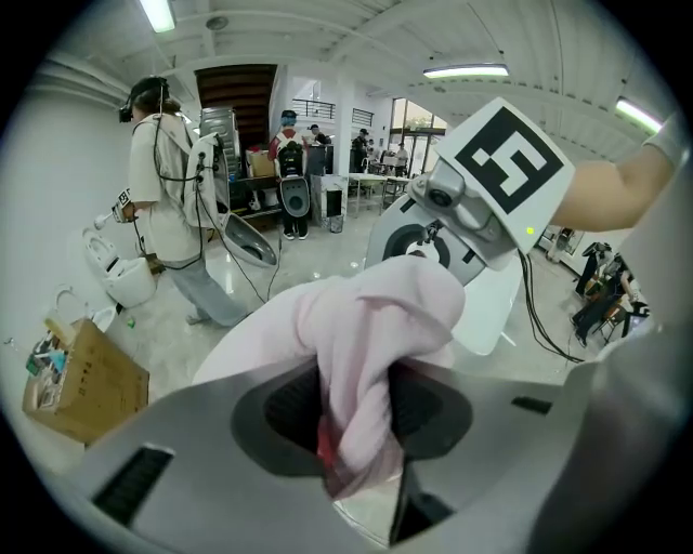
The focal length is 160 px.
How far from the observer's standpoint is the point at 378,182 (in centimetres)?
306.3

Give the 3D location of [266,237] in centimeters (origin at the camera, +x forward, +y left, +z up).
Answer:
(229.8, 125.1, 58.2)

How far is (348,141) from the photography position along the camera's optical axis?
243.0 cm

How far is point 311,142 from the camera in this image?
94.60 inches

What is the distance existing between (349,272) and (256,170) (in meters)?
2.06

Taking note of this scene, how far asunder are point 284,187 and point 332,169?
5.597 feet

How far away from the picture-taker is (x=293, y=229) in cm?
225.4

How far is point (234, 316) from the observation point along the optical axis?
109.8cm

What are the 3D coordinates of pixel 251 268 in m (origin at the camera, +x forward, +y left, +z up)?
(1.705, 1.113, 0.078)

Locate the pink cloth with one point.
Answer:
[374,318]

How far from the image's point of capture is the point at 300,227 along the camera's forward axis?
225.6 cm

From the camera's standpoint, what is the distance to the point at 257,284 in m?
1.53

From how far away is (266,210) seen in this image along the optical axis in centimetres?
217.0
